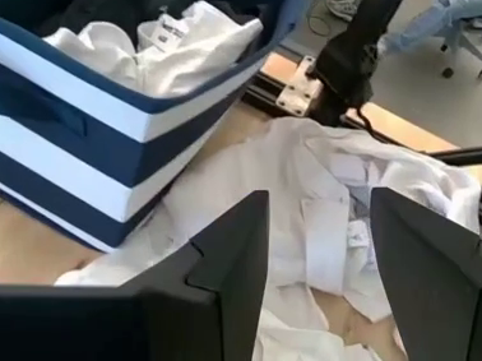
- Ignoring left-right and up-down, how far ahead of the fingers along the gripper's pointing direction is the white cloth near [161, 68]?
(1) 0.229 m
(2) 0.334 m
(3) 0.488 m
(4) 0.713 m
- 2
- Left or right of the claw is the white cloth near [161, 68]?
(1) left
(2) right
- 1
